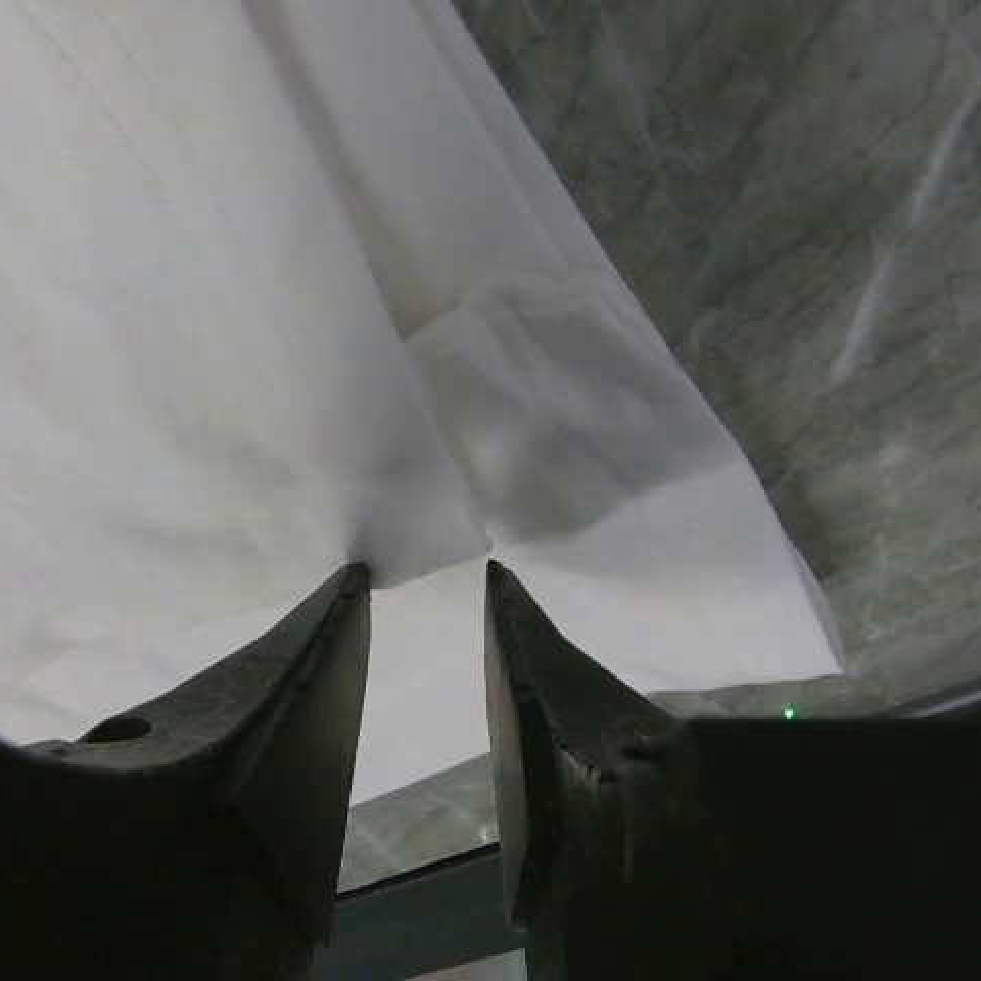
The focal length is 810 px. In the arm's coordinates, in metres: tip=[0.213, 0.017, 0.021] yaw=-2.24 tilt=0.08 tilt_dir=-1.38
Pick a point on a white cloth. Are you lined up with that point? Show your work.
White cloth: pixel (117, 254)
Spot straight below the gripper: (424, 552)
Error right in the picture ≈ -0.040 m
Error up in the picture ≈ 0.064 m
Picture right, in the arm's axes = (cos(yaw), sin(yaw)) = (cos(-2.24), sin(-2.24)) = (-0.620, -0.784)
Picture up, in the arm's axes = (-sin(yaw), cos(yaw)) = (0.784, -0.620)
Move = error right × picture right + error up × picture up = -0.040 × (-0.620, -0.784) + 0.064 × (0.784, -0.620) = (0.075, -0.008) m
New position = tip + move = (0.213, 0.017) + (0.075, -0.008) = (0.288, 0.009) m
Length of the move = √(0.075² + (-0.008)²) = 0.075 m
Lined up (within 0.02 m)? 0.075 ≥ 0.02, so no
